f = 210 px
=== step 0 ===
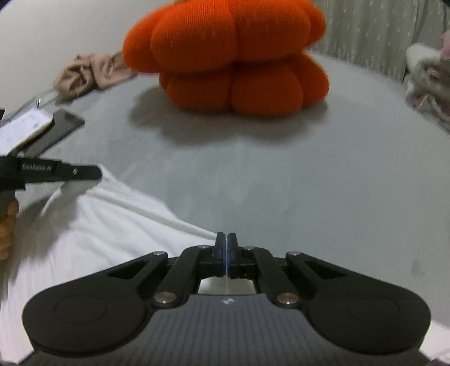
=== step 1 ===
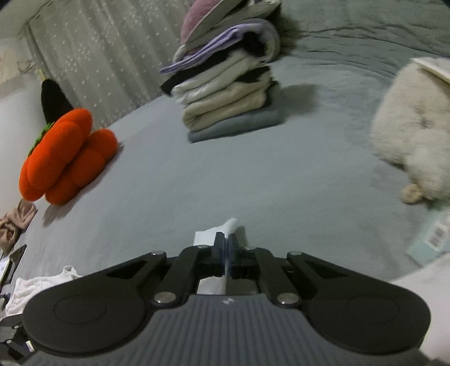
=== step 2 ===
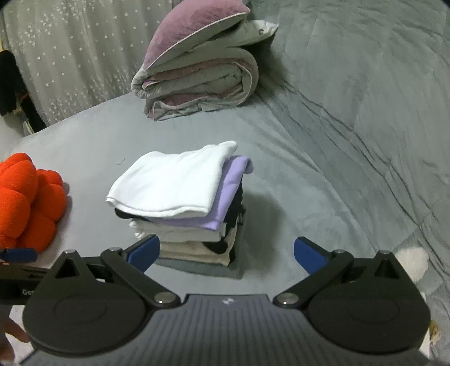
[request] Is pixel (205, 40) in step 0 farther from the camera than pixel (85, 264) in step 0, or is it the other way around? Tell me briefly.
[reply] It's pixel (205, 40) in step 0.
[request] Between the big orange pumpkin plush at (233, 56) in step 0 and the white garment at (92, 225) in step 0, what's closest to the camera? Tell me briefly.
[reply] The white garment is in front.
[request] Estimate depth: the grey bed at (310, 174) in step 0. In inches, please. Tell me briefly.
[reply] Looks like 10.5 inches.
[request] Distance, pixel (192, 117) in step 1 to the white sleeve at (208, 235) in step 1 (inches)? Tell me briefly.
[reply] 11.3 inches
